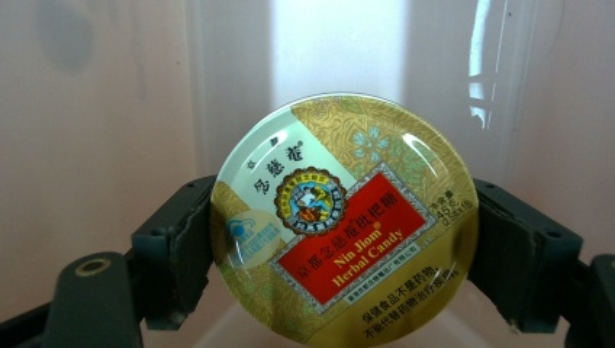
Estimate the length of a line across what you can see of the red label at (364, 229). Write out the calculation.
Actual size ≈ 3.1 cm
Opposite edges: (301, 284), (402, 197)
Size in pixels = √((402 - 301)² + (284 - 197)²) = 133 px
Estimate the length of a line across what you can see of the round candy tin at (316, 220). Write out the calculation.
Actual size ≈ 6.1 cm
Opposite edges: (212, 220), (476, 220)
Size in pixels = 476 - 212 = 264 px
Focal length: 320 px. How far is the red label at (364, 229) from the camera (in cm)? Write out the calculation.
Depth = focal length · actual size / size in pixels = 320 · 3.1 / 133 = 7.5 cm
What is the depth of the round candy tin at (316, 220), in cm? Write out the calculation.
Depth = focal length · actual size / size in pixels = 320 · 6.1 / 264 = 7.4 cm
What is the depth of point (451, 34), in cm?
12.8
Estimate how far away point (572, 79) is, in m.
0.129
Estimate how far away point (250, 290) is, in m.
0.076
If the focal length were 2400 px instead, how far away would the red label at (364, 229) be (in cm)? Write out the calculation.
Depth = focal length · actual size / size in pixels = 2400 · 3.1 / 133 = 55.9 cm
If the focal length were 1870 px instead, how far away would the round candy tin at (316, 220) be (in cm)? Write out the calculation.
Depth = focal length · actual size / size in pixels = 1870 · 6.1 / 264 = 43.2 cm
